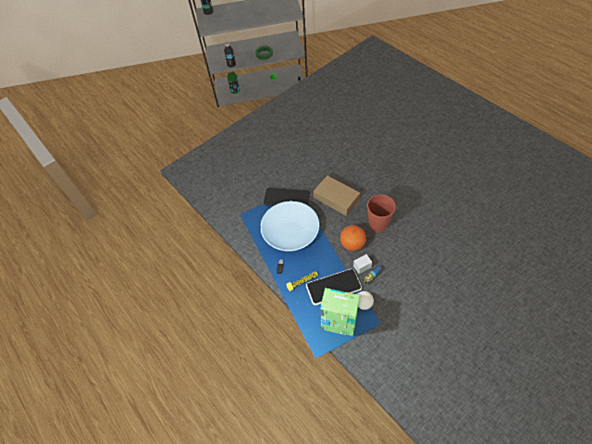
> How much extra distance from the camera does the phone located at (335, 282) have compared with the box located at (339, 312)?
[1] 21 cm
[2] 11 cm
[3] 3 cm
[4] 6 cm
1
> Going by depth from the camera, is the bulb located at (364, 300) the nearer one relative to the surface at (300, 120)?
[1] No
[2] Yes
2
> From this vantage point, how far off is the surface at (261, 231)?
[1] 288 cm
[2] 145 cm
2
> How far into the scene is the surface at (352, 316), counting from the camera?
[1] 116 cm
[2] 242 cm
1
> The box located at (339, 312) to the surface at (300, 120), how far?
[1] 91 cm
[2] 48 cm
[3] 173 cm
1
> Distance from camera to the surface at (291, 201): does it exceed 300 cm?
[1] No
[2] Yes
1
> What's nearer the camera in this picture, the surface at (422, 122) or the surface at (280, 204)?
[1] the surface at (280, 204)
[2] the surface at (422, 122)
1
